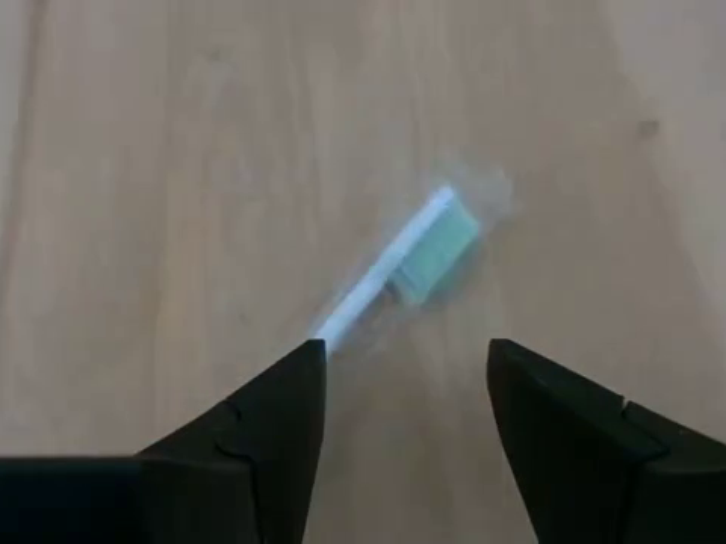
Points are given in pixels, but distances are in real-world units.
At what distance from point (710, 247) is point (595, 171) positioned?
1.29 inches

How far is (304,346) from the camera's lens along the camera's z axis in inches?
3.93

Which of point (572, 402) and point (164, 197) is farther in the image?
point (164, 197)

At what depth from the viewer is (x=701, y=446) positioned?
0.061m

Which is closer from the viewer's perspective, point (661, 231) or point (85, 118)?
point (661, 231)

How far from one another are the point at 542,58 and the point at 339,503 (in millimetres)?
132

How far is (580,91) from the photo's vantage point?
13.7 centimetres

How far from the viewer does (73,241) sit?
0.450 ft

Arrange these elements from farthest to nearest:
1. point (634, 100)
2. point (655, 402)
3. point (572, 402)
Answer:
point (634, 100), point (655, 402), point (572, 402)

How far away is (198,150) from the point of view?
0.470ft

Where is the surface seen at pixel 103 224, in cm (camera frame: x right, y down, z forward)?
(-7.4, -1.4, 13.8)

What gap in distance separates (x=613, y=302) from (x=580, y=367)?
1.8 cm

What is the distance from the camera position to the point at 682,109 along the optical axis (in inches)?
5.18

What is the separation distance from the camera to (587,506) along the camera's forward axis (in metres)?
0.069

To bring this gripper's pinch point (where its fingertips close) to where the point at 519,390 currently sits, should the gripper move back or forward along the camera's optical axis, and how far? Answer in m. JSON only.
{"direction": "back", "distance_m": 0.020}

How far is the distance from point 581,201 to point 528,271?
0.024 meters

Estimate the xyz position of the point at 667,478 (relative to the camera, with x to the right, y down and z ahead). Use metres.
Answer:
(0.034, 0.023, 0.053)

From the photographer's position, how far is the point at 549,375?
0.085 metres

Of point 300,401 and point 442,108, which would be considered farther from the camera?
point 442,108

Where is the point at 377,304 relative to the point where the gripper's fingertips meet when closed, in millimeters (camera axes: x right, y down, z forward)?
(-6, -11, 13)

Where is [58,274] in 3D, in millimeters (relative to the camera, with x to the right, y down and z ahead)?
(-85, 1, 134)

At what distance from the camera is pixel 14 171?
14.7 cm

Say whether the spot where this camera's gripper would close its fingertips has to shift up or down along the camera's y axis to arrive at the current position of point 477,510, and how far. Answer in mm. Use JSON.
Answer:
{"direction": "down", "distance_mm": 33}

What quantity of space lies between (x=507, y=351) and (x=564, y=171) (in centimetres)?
5.8

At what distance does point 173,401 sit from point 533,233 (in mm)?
99

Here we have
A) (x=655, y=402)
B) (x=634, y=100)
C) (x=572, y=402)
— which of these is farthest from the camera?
(x=634, y=100)

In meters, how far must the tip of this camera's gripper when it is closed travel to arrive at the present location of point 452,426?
0.020
